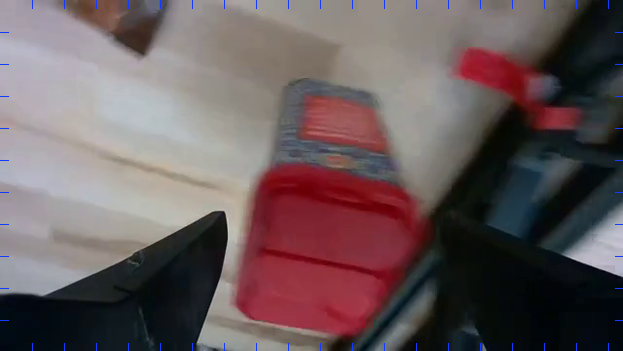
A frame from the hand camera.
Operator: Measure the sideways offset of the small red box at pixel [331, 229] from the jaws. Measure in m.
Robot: Left 0.005 metres.
